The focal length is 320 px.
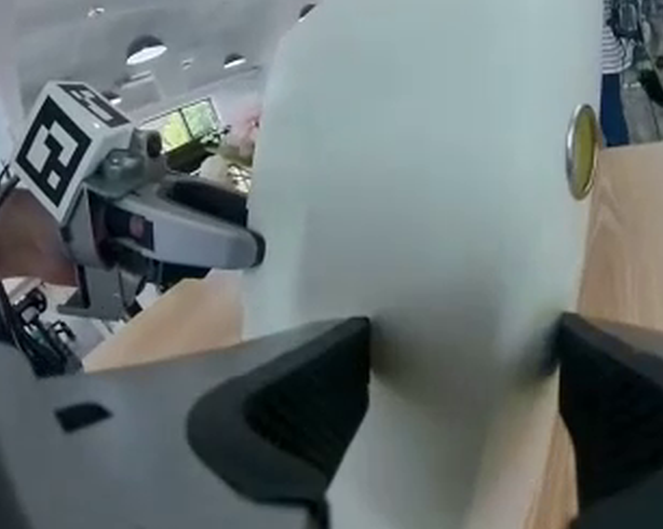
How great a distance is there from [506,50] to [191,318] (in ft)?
2.292

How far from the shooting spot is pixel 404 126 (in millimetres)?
79

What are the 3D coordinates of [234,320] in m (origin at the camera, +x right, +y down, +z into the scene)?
(-0.161, 0.094, 0.589)

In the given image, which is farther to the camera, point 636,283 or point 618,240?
point 618,240

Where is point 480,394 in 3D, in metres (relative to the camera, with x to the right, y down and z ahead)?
(0.033, 0.033, 0.075)

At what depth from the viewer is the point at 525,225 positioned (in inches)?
2.44

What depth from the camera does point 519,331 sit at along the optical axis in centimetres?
6.8

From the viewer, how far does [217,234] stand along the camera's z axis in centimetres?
21.7

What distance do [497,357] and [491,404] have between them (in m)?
0.014

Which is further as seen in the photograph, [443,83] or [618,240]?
[618,240]

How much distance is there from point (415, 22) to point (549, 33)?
0.037m

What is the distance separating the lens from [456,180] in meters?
0.069

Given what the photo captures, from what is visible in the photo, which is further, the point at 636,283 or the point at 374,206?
the point at 636,283

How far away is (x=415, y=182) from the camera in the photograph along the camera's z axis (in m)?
0.079

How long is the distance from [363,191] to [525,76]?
0.056 metres

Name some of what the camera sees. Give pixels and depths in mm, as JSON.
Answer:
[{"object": "box", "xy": [420, 156], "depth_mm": 76}]

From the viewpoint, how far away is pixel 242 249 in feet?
0.724

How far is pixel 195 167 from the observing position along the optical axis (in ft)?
3.107
